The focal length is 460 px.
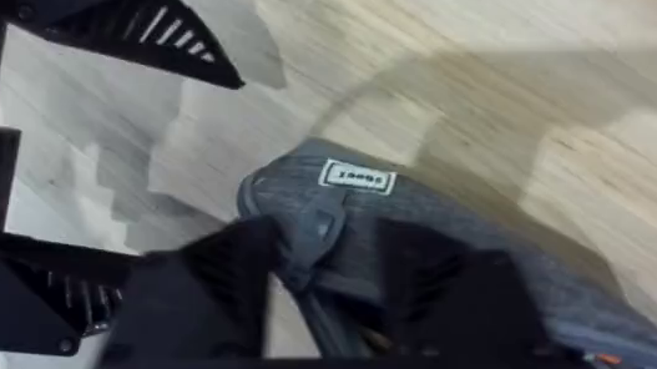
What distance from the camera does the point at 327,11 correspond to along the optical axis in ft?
0.879

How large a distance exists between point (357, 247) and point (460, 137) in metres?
0.094

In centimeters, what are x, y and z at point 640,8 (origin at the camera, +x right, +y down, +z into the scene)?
(15.5, -8.8, 23.0)

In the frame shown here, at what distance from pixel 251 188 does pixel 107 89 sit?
14.8 cm

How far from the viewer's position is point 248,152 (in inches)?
11.43

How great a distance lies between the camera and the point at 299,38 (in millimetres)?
274

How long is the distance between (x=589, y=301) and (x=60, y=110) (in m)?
0.345

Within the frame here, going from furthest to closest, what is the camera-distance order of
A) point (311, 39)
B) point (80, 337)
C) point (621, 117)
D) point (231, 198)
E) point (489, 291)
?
1. point (231, 198)
2. point (311, 39)
3. point (621, 117)
4. point (80, 337)
5. point (489, 291)

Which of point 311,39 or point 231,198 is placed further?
point 231,198

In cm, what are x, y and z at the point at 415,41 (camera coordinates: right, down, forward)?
(4.9, -8.0, 25.8)

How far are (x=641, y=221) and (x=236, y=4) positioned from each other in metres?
0.259

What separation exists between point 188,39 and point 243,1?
3.42 inches

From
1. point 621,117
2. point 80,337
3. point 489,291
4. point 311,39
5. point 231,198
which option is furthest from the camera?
point 231,198

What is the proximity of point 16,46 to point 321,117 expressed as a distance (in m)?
0.230

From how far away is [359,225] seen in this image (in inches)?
8.69

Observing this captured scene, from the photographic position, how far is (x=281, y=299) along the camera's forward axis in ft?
0.975

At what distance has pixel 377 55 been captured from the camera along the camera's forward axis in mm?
264

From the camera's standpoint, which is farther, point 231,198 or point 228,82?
point 231,198

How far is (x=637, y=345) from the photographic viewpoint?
0.201m

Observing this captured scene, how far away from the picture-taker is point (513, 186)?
254 mm

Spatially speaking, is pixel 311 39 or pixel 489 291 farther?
pixel 311 39

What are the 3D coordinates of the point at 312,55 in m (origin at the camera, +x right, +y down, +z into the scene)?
(-0.010, -0.077, 0.273)

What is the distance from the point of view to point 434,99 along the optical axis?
0.259 m
